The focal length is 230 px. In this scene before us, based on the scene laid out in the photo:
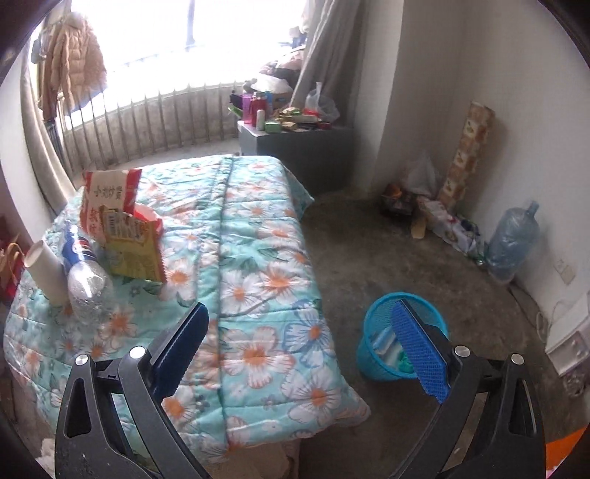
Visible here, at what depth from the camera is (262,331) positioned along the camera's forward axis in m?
0.22

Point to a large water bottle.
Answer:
[511,240]

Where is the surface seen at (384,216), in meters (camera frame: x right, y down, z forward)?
(0.473, -0.153, 1.225)

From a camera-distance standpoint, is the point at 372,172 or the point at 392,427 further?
the point at 372,172

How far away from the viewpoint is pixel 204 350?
0.636 feet

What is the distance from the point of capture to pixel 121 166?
1.63 meters

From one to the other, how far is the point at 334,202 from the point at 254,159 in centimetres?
80.2

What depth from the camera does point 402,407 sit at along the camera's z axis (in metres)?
0.53

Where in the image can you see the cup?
(46, 273)

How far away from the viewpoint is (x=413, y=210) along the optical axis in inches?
44.81

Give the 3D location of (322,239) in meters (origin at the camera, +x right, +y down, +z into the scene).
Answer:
(0.099, -0.016, 1.052)

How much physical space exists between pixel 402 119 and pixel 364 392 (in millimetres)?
1299

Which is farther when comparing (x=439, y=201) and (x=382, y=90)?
(x=439, y=201)

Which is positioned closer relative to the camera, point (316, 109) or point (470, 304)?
point (470, 304)

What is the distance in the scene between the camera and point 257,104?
0.96m

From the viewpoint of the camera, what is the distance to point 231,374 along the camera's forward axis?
0.18m

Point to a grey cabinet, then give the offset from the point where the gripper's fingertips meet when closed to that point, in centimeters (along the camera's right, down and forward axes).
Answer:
[295,147], offset (-2.8, -49.7, 90.4)

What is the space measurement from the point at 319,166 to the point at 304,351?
111.2 cm

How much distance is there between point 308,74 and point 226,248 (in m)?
1.23

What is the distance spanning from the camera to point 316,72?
41.51 inches

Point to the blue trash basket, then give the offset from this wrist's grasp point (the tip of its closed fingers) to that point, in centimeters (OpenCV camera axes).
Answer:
(384, 346), offset (24.1, 26.7, 45.4)
